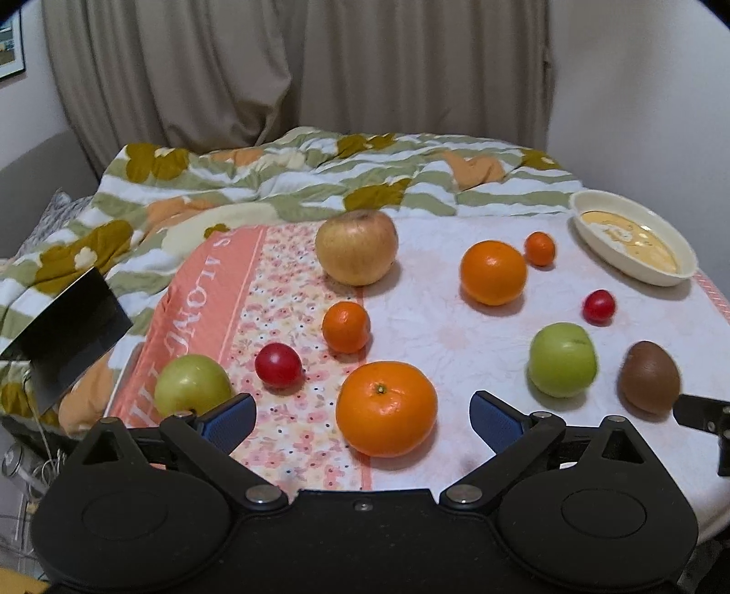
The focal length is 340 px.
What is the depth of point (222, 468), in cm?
7.0
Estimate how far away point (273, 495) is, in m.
0.061
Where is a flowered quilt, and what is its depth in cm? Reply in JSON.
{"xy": [158, 203], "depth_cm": 79.8}
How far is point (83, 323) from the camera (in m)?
0.566
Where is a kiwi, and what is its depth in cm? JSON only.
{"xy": [650, 382], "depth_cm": 17.9}
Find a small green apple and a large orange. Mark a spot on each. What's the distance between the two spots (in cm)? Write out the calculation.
Small green apple: pixel (564, 363), depth ≈ 18.9 cm
Large orange: pixel (386, 403), depth ≈ 17.9 cm
Gap across the image ≈ 11.6 cm
Depth gap = 18.9 - 17.9 = 1.0 cm
Straight-line distance = sqrt(gap across the image^2 + depth gap^2) = sqrt(11.6^2 + 1.0^2) = 11.6 cm
